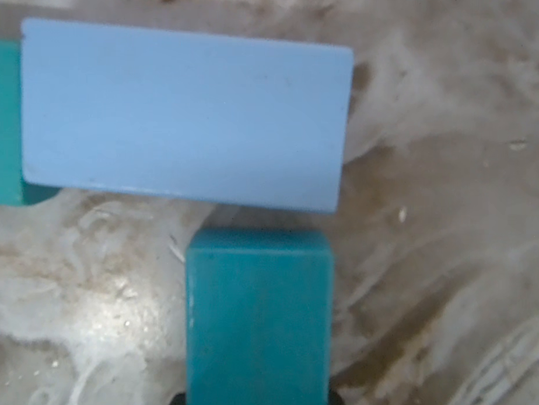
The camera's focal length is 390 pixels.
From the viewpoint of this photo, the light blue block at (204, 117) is 7 cm away.
